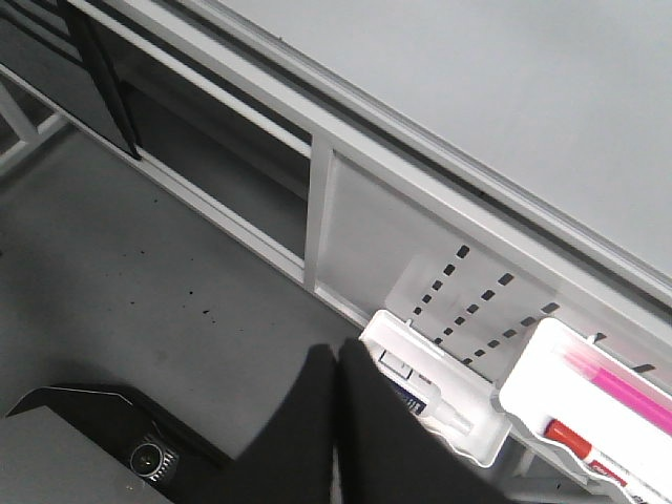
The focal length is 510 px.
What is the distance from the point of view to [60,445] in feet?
2.451

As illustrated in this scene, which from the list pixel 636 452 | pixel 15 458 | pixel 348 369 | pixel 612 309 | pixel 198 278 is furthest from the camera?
pixel 198 278

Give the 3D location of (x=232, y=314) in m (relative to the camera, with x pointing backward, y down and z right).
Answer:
(-1.115, 0.160, -0.233)

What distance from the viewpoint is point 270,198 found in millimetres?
1203

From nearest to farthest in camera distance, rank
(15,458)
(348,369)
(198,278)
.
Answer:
1. (348,369)
2. (15,458)
3. (198,278)

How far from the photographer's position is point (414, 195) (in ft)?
1.258

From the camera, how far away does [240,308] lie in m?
1.122

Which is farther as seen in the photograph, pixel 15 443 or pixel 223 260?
pixel 223 260

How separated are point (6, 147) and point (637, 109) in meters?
1.319

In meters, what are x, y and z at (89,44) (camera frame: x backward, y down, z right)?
(-0.559, -0.211, -0.270)

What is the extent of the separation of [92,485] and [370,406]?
781 millimetres

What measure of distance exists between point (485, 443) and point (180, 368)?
2.246 ft

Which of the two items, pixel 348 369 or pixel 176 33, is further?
pixel 176 33

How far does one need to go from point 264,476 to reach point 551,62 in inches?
9.28

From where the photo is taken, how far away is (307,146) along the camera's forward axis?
1.436ft

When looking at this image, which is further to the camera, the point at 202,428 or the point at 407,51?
the point at 202,428

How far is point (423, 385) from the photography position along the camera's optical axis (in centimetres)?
58.8

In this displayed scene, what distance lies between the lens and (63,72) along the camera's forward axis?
2.117ft

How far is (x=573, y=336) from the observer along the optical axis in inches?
16.14

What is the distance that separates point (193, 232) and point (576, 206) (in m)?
1.011

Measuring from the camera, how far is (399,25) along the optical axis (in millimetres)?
277

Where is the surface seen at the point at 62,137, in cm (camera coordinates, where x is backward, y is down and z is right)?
(-126.0, -25.2, -67.5)

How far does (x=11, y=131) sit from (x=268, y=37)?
1097 millimetres
